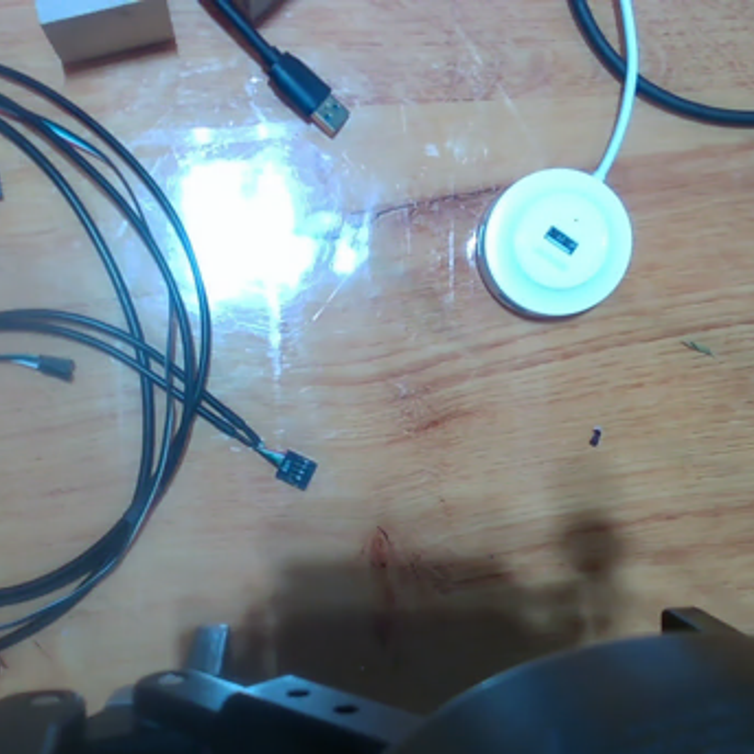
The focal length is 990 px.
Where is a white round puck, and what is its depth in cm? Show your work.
Location: (553, 233)
Edge pixels: (478, 243), (632, 243)
Size in pixels = 632 − 478 = 154 px
Physical size ≈ 6.1 cm
Distance from the camera = focal length × physical size / size in pixels = 990 × 6.1 / 154 = 39.2 cm
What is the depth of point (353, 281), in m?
0.42
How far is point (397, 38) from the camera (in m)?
0.42
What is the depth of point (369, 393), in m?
0.43
